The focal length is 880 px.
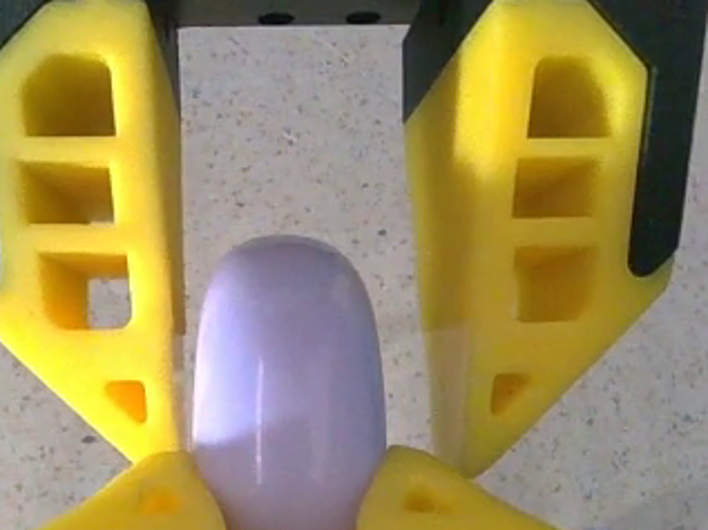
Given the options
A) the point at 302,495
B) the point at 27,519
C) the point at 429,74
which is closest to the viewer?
the point at 302,495

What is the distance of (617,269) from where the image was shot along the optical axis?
0.111 metres

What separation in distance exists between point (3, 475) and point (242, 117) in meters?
0.211

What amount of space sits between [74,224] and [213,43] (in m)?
0.384

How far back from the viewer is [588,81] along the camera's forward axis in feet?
0.350

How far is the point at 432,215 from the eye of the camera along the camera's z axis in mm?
124

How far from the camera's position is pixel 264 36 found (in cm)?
48.3

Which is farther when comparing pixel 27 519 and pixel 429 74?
pixel 27 519

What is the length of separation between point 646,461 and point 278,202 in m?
0.219

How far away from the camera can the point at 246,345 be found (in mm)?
88

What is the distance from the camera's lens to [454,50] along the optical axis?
11.4cm

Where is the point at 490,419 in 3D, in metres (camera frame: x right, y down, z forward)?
(0.017, 0.019, 0.114)

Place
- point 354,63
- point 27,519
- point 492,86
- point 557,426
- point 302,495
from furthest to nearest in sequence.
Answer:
point 354,63, point 557,426, point 27,519, point 492,86, point 302,495

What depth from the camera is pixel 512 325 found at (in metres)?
0.111

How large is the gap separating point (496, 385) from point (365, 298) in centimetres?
2.8

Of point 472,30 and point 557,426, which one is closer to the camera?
point 472,30

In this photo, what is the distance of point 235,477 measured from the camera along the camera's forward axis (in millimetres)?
84

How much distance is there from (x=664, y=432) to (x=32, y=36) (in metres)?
0.419

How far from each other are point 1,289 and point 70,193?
1.5 centimetres

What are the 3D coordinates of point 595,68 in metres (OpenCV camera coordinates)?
(0.029, -0.024, 0.105)

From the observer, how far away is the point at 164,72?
0.108 meters

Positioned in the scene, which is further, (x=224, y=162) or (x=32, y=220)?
(x=224, y=162)

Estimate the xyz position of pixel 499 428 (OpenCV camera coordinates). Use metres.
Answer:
(0.018, 0.020, 0.114)
